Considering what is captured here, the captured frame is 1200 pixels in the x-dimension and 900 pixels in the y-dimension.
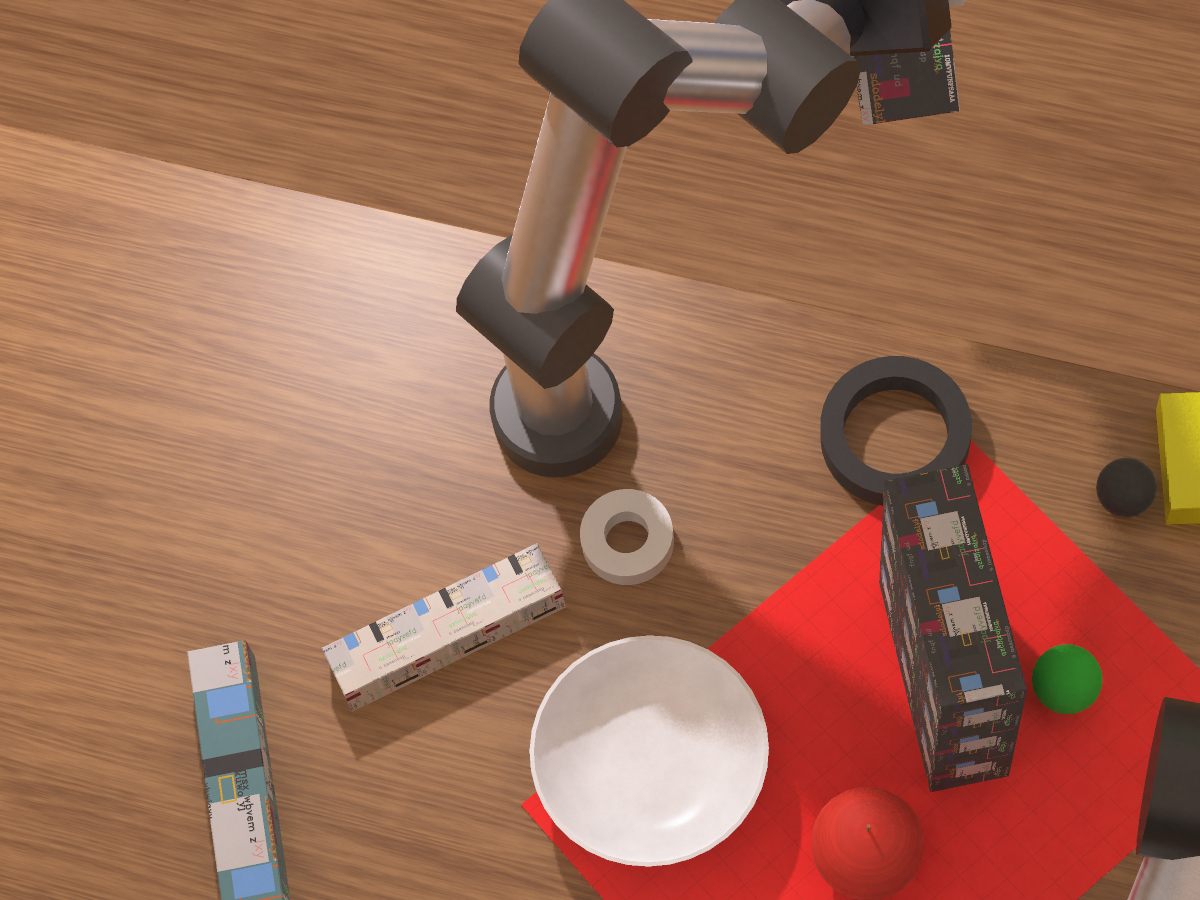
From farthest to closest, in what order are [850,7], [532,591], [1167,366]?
[1167,366] > [532,591] > [850,7]

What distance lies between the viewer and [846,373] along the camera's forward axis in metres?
2.122

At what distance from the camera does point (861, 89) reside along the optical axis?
6.787 feet

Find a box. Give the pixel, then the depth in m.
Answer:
[444,627], 2.056 m

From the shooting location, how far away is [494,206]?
2980 mm

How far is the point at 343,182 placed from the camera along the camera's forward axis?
118.24 inches

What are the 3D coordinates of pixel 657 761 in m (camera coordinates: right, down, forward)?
(0.040, 0.218, 2.041)

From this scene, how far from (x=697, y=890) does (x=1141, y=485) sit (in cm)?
42.3

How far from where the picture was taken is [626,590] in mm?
2097

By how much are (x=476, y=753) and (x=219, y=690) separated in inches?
7.33

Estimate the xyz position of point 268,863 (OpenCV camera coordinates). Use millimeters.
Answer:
(-228, 284, 2000)

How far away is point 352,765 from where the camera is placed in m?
2.062

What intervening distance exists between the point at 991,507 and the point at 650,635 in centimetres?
27.0

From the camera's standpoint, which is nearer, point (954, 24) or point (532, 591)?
point (532, 591)

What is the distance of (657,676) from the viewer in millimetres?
2054

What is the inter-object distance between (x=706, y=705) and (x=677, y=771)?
0.051m

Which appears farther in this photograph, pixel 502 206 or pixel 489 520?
pixel 502 206

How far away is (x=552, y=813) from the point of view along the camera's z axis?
1.993 meters
